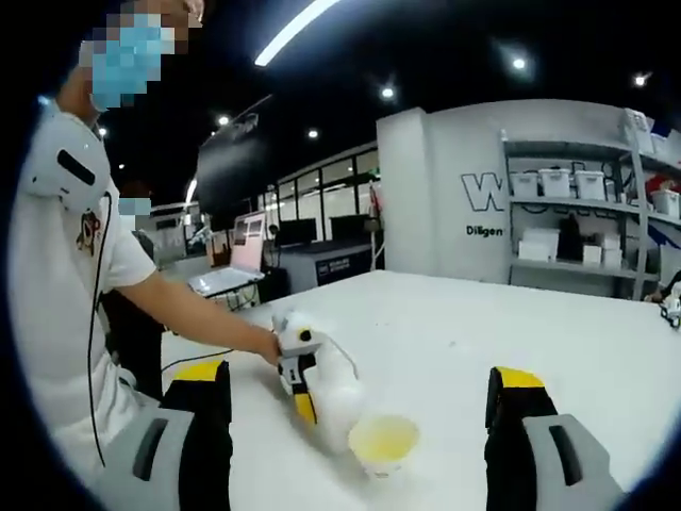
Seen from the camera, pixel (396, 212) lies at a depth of 300 cm.
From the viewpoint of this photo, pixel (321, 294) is 97 cm away.
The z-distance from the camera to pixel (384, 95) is 213 cm.
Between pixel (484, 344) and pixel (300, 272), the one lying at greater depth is pixel (300, 272).
